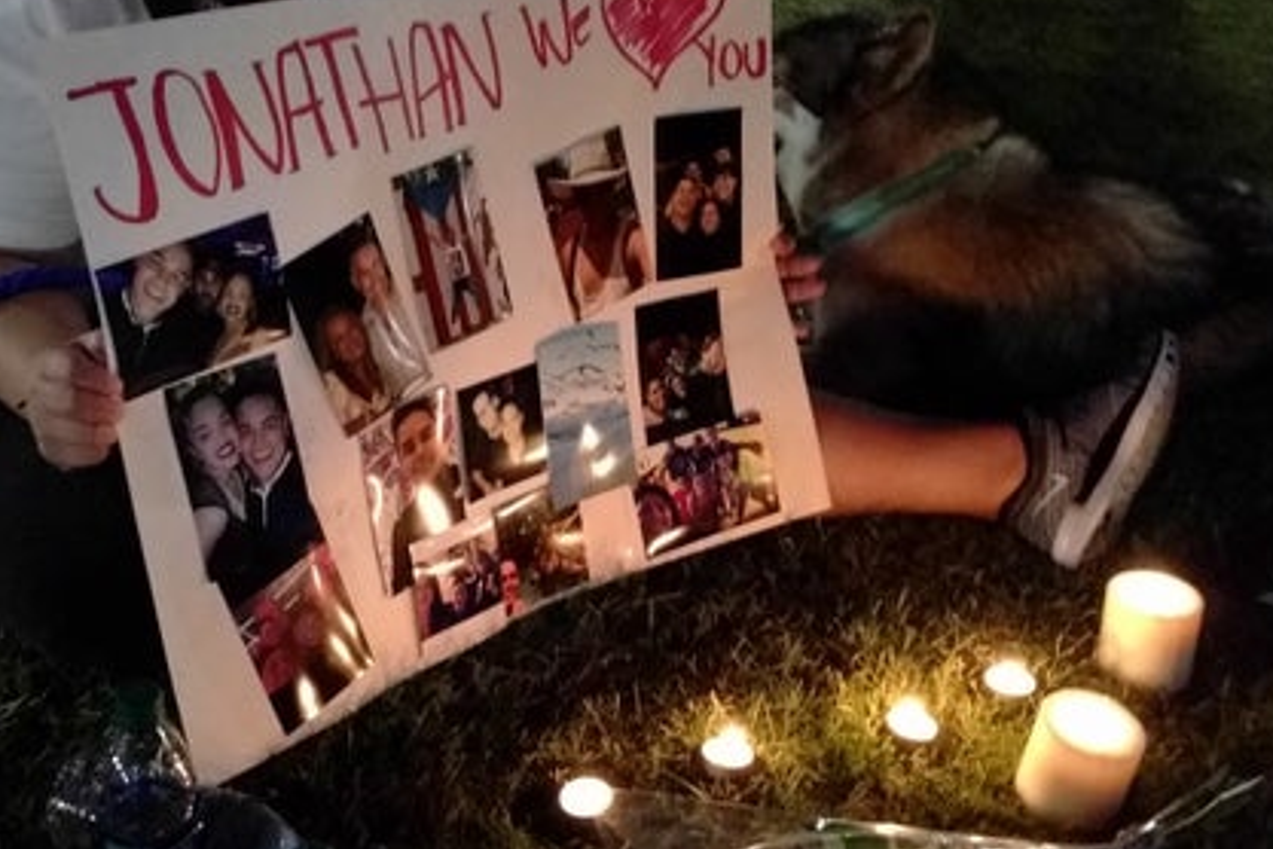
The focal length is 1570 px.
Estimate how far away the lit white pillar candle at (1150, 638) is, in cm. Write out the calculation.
Edge pixels: (1150, 567), (1150, 692)
Physical span: about 17.2 cm
Span in the image = 692 - 567 = 125 px
Depth = focal length * physical span / span in the image = 1570 * 17.2 / 125 = 216.0 cm
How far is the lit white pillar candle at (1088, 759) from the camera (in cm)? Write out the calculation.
Edge pixels: (1106, 694), (1059, 828)
Physical span: about 17.3 cm
Span in the image = sqrt((1106 - 1059)^2 + (828 - 694)^2) = 142 px
Depth = focal length * physical span / span in the image = 1570 * 17.3 / 142 = 191.3 cm
